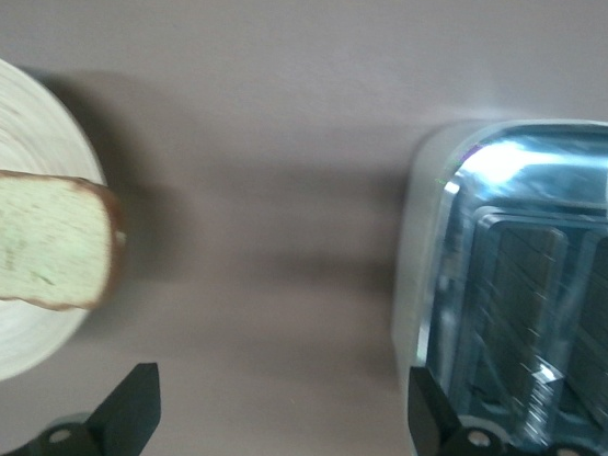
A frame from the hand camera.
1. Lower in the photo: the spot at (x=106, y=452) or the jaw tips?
the spot at (x=106, y=452)
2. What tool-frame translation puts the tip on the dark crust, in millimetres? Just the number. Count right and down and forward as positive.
-192, -66, 223
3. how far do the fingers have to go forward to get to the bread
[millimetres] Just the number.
226
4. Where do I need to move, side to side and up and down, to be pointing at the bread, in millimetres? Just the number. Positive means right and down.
-225, -28
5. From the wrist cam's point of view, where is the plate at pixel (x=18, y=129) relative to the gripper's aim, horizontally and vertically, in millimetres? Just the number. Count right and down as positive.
-287, -122
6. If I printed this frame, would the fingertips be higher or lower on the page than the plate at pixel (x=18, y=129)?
lower
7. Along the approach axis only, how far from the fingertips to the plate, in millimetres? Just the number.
278
